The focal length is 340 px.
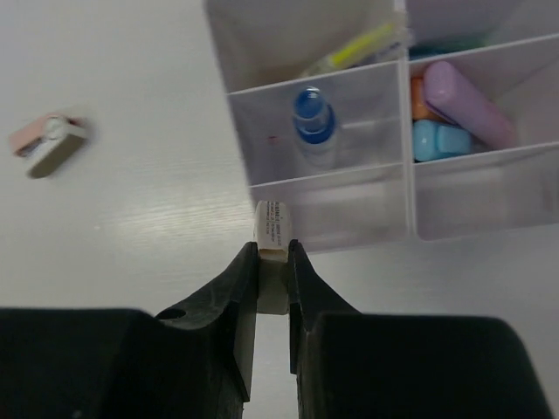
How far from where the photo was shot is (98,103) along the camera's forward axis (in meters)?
0.32

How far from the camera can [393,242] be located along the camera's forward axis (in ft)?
0.93

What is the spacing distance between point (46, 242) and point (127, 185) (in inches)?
3.92

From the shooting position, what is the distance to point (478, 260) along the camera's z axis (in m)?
0.27

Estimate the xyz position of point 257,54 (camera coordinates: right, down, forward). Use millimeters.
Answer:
(-20, -103, 230)

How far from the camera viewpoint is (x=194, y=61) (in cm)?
30.7

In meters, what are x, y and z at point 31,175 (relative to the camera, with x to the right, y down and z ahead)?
(-0.232, -0.029, 0.308)

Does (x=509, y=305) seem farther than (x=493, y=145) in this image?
Yes

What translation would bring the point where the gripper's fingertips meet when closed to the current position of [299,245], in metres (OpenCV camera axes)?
(0.011, -0.003, -0.010)

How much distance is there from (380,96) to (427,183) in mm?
97

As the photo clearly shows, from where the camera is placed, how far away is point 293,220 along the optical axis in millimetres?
292

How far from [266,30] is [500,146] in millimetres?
169

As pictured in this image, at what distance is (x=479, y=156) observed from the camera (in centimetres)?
18.9

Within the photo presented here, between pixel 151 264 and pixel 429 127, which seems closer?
pixel 429 127

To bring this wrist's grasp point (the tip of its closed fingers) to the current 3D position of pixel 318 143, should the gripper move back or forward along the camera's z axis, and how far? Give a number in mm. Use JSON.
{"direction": "forward", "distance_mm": 48}

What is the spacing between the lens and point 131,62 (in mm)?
315

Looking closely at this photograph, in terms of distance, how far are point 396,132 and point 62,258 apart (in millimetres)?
318

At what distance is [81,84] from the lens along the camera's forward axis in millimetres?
322

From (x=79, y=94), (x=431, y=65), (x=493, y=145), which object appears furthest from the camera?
(x=79, y=94)

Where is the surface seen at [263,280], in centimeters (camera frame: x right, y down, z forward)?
(-1.0, 2.9, 13.7)

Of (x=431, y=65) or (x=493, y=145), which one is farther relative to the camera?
(x=493, y=145)

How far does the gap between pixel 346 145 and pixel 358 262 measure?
9.8 centimetres

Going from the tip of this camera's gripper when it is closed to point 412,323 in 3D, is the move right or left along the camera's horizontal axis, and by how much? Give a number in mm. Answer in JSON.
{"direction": "right", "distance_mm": 18}

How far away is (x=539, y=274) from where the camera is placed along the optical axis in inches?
10.55

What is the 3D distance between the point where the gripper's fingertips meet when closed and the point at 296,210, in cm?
14.4

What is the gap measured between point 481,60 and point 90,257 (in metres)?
0.34

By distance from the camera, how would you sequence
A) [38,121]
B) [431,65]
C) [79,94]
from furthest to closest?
1. [79,94]
2. [38,121]
3. [431,65]
